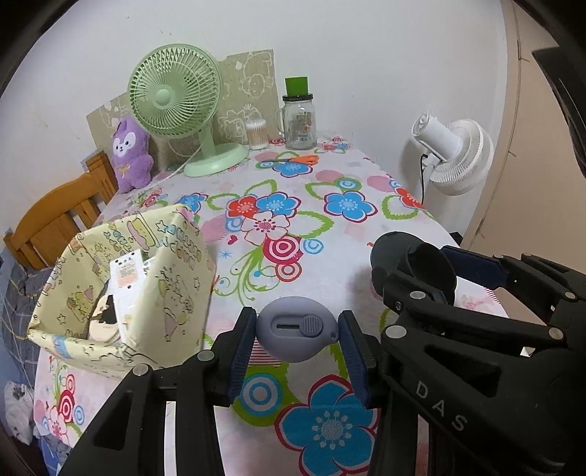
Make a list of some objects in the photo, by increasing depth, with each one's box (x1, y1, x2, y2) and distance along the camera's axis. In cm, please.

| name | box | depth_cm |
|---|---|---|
| green desk fan | [128, 44, 248, 177] | 29.1 |
| clear glass jar | [282, 94, 317, 150] | 45.0 |
| purple plush toy | [112, 116, 153, 193] | 45.4 |
| white fan | [412, 113, 494, 196] | 50.5 |
| cotton swab container | [245, 119, 269, 150] | 52.8 |

